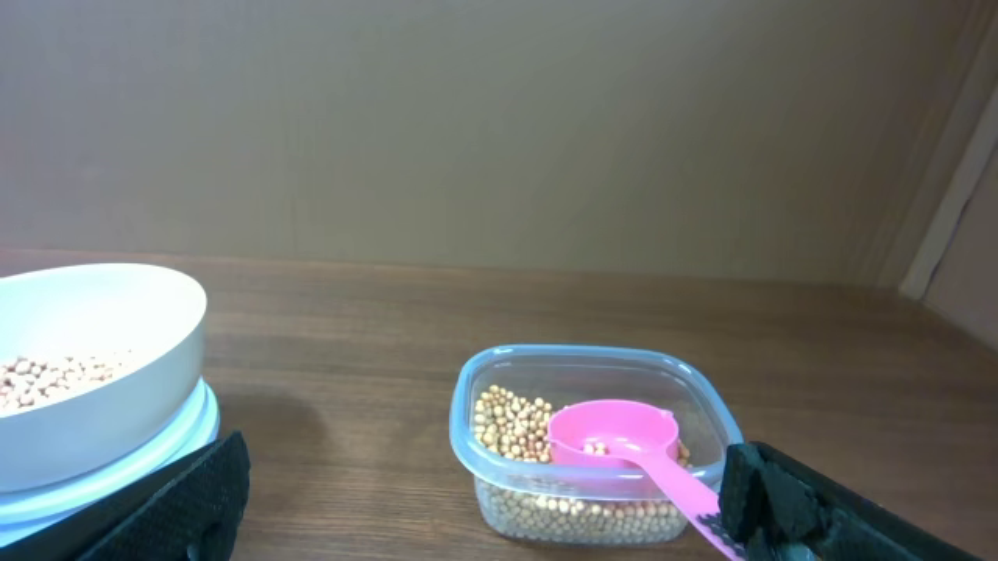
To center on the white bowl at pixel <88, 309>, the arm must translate left.
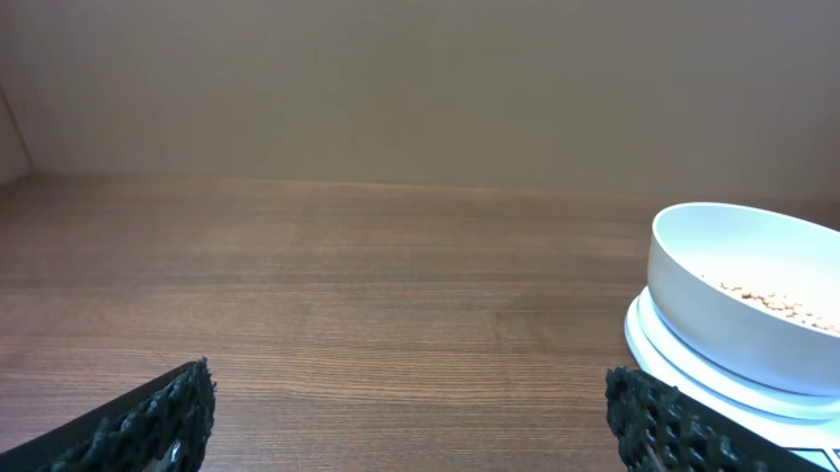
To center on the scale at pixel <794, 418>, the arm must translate right.
